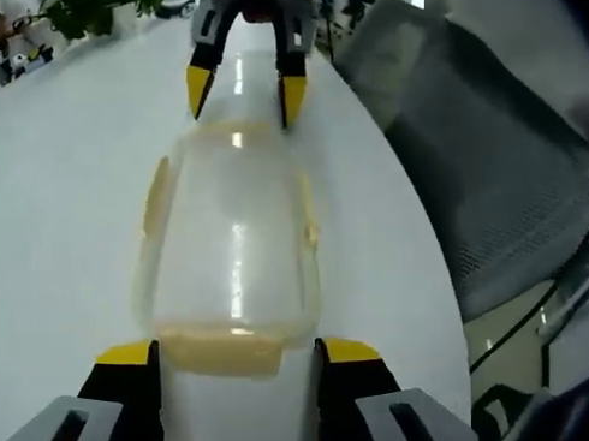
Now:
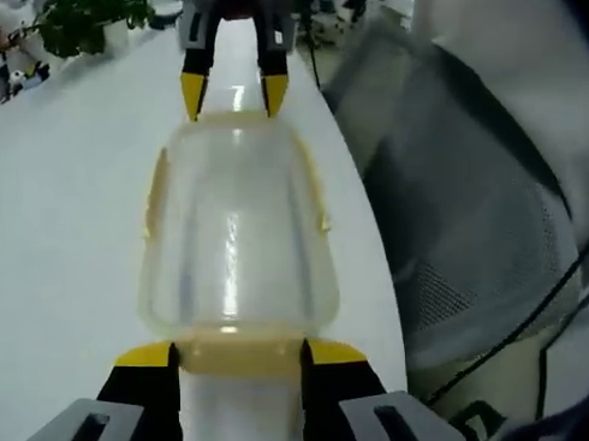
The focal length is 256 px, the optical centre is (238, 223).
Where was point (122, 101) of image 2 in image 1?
[131, 69]
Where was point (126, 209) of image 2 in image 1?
[136, 151]
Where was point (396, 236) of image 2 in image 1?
[426, 189]
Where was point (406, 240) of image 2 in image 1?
[438, 191]
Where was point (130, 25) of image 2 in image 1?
[137, 11]
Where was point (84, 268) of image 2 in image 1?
[80, 212]
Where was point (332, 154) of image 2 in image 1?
[354, 112]
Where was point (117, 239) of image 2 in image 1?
[123, 179]
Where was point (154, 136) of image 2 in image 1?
[167, 92]
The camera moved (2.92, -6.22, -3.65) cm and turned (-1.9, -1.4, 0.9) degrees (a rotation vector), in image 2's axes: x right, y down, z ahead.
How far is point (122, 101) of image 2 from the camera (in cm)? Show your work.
Match in image 1: (131, 69)
Lens distortion: too large to triangulate
Depth by eye ~ 41.0 cm
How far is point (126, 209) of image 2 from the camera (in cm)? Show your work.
Match in image 1: (136, 151)
Lens distortion: too large to triangulate
Depth by eye ~ 27.0 cm
